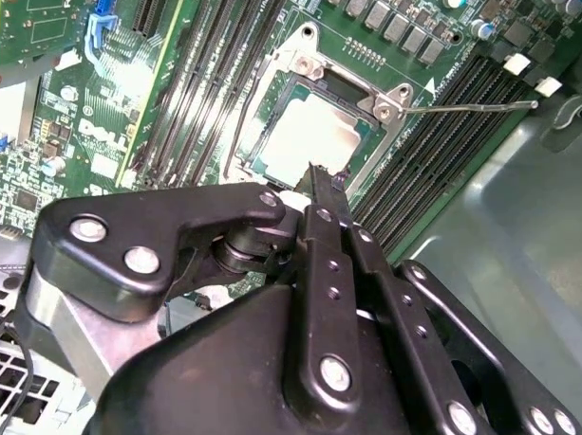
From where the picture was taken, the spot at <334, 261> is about 10 centimetres away.
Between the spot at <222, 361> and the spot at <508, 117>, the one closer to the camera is the spot at <222, 361>.
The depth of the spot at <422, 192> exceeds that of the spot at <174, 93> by 3 centimetres.
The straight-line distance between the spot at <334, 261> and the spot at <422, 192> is 14 centimetres.
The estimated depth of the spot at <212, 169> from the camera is 21 centimetres.
